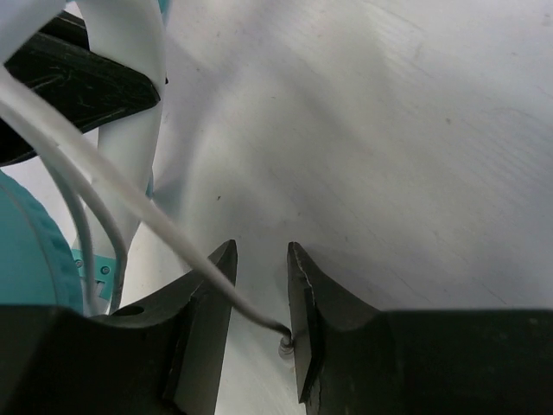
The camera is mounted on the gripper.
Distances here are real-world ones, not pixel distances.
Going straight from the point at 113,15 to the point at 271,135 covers 7.5 centimeters.
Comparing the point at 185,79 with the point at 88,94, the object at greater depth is the point at 185,79.
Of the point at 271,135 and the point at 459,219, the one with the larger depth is the point at 271,135.
